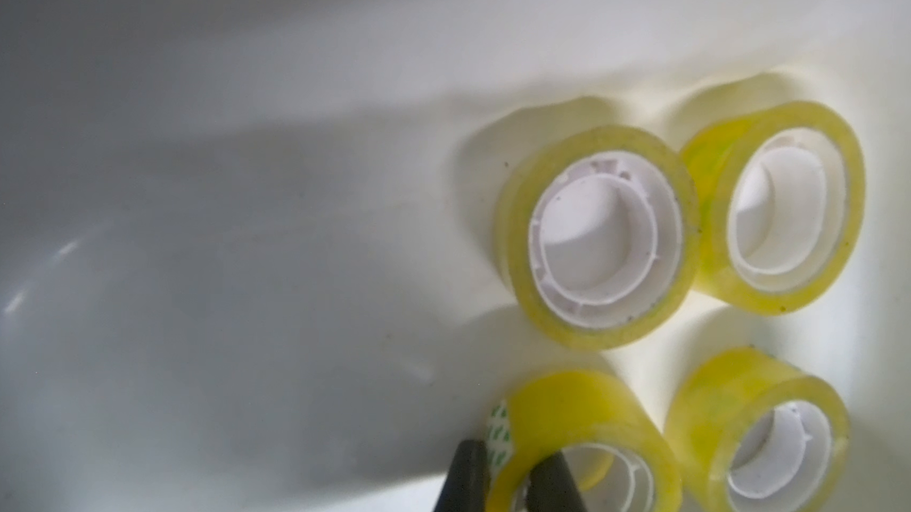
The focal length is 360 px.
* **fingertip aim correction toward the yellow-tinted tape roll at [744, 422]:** Right by 60 mm / up by 12 mm
